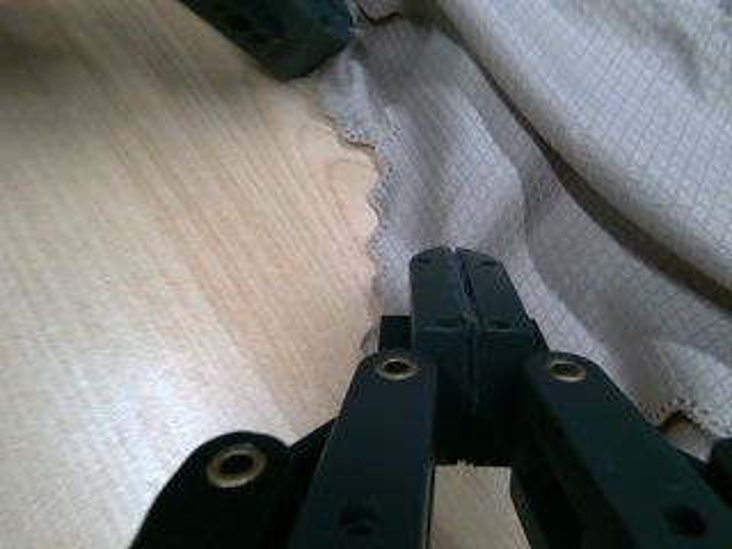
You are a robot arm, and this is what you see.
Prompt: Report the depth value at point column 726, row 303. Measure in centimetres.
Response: 8.9 centimetres.

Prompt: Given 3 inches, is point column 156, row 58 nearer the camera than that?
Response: no

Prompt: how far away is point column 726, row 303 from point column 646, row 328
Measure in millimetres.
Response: About 16 millimetres, straight-line.

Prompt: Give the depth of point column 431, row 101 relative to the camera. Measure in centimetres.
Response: The camera is 12.4 centimetres from point column 431, row 101.

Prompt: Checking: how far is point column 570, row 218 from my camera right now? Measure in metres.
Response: Around 0.103 metres.

